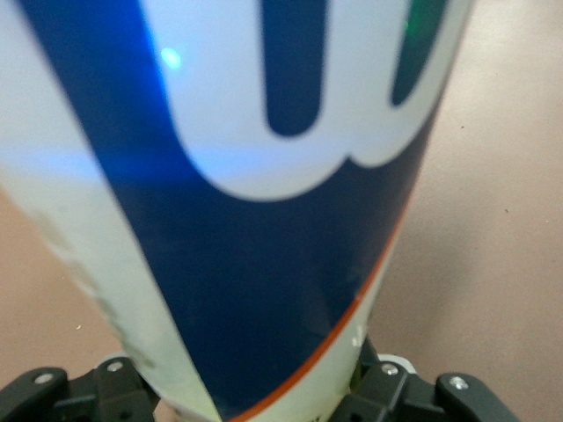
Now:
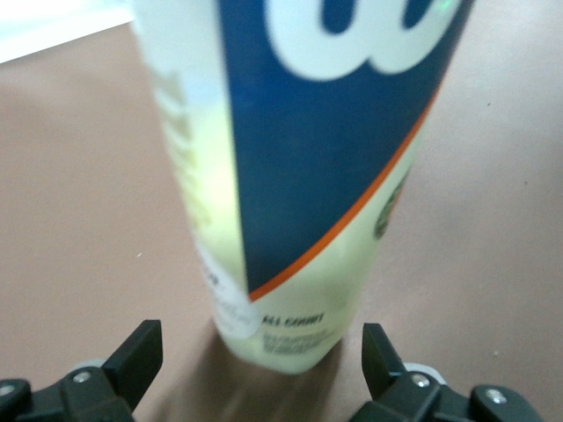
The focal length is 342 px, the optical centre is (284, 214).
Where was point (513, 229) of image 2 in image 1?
[496, 266]
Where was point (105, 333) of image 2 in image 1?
out of view
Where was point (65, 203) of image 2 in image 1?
[3, 270]
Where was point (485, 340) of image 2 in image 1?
hidden
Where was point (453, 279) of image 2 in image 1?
[432, 332]
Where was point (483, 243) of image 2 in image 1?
[464, 286]
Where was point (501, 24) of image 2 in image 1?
[471, 44]
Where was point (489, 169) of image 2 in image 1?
[466, 198]
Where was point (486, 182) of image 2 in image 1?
[464, 213]
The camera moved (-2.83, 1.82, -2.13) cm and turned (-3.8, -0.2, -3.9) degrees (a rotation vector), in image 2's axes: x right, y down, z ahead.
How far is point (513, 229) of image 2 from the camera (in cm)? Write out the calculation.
Match in image 1: (496, 266)
Lens distortion: small
With the camera's turn undone = (496, 266) rotated by (3.8, 0.2, 3.9) degrees = (492, 257)
Shift in y = 257 - 229 = 28 px
Pixels from centre = 257 - 214 = 43 px
Depth = (focal length · move down - pixels from centre · move ahead) / shift = (342 · 1.82 - 43 · (-2.13)) / 28 = (622.44 - (-91.59)) / 28 = 714.03 / 28 = 25.5 cm
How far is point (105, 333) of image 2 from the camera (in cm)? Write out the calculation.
Match in image 1: out of view, so can't triangulate
Depth by eye ≈ 18.9 cm
